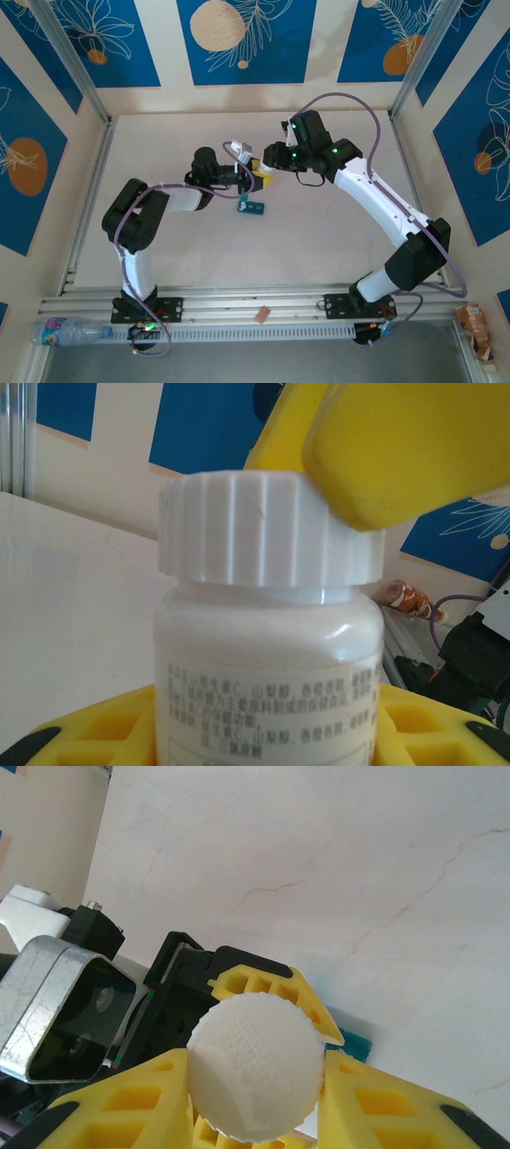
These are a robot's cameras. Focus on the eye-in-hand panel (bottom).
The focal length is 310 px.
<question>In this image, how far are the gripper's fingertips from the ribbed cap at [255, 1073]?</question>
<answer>1.0 centimetres.</answer>
